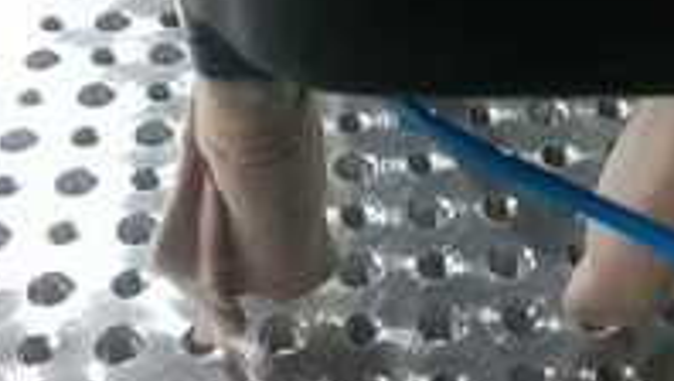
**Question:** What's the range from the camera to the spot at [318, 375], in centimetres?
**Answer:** 17.7 centimetres

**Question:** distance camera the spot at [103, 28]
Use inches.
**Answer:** 10.0 inches

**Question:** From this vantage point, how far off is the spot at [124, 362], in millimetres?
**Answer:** 184 millimetres

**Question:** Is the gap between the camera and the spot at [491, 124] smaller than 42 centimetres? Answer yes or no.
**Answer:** Yes

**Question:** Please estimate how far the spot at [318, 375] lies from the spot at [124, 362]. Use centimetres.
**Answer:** 3.5 centimetres

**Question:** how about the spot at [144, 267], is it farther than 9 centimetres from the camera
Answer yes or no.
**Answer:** Yes

